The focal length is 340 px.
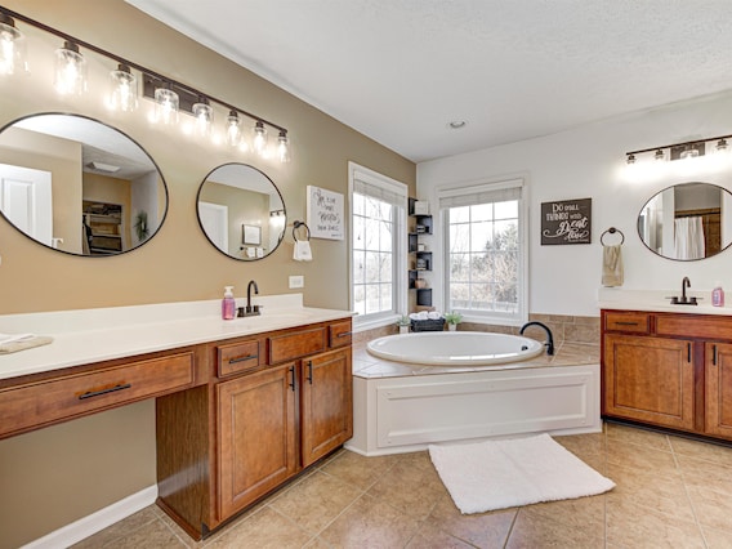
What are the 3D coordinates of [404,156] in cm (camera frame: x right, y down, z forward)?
(44, -134, 383)

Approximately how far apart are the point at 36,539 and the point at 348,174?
280 centimetres

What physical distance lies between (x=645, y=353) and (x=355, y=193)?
2.65 m

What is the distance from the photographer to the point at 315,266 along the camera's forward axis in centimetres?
271

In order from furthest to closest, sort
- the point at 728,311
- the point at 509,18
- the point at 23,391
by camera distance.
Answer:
the point at 728,311 > the point at 509,18 > the point at 23,391

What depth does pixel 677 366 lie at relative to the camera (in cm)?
228

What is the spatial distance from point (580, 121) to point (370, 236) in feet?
7.11

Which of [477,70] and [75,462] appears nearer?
[75,462]

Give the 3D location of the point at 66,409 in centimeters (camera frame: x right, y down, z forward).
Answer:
(-95, 43, 113)

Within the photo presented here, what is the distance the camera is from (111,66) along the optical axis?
1675 mm

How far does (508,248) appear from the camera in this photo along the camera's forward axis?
11.6ft

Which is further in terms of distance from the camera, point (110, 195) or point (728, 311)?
point (728, 311)

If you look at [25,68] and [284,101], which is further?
[284,101]

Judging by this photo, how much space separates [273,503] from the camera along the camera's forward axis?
5.85 feet

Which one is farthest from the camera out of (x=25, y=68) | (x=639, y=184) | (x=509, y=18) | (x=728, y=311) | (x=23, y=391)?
(x=639, y=184)

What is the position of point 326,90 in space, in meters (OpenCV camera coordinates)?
(-0.28, -1.36, 2.53)

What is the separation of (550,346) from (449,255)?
5.14 feet

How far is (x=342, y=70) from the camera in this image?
2.27m

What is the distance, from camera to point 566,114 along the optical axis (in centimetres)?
280

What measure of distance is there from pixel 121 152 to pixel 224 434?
1.42 m

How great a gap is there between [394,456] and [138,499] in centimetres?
140

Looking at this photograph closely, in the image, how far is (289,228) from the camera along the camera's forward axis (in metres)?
2.51

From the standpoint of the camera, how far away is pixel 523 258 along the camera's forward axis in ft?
11.0
